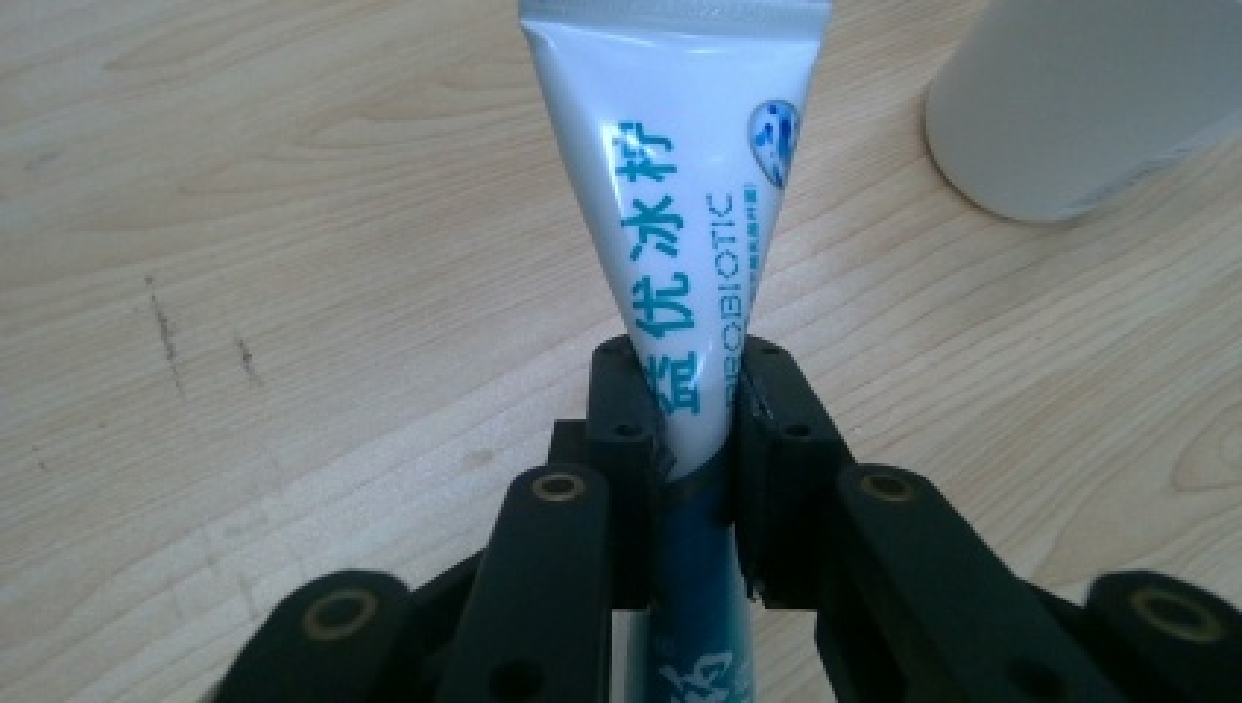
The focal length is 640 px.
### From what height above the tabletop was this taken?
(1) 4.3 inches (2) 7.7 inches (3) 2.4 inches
2

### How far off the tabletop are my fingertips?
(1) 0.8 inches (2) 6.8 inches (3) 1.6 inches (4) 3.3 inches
4

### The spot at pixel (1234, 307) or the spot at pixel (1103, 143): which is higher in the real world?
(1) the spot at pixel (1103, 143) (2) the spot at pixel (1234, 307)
1

